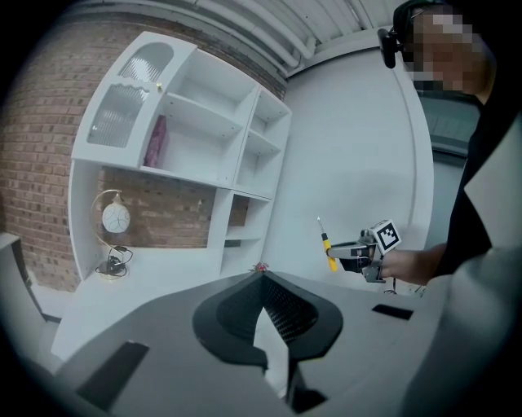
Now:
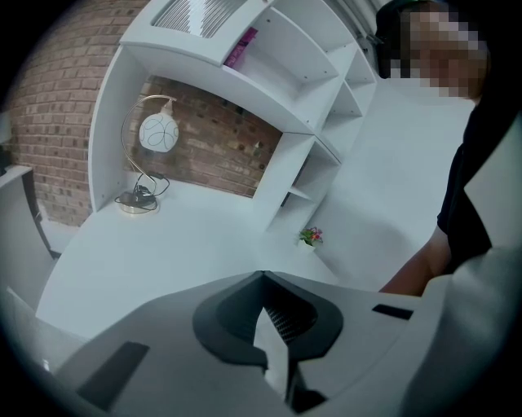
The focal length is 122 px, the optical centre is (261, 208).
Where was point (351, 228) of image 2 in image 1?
[302, 250]
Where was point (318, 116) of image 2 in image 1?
[232, 172]
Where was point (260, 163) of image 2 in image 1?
[207, 215]
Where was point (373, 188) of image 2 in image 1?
[310, 209]
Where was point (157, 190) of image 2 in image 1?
[124, 259]
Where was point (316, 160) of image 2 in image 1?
[255, 200]
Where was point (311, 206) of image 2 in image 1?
[259, 241]
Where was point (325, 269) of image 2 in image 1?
hidden
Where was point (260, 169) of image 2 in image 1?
[208, 221]
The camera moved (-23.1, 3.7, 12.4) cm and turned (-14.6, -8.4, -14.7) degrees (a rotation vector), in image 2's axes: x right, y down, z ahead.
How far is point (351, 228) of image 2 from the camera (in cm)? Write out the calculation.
In image 1: (302, 250)
Lens distortion: too large to triangulate
Estimated depth ≈ 67.5 cm
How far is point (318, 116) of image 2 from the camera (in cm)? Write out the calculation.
In image 1: (232, 172)
Lens distortion: too large to triangulate
Estimated depth ≈ 41.4 cm
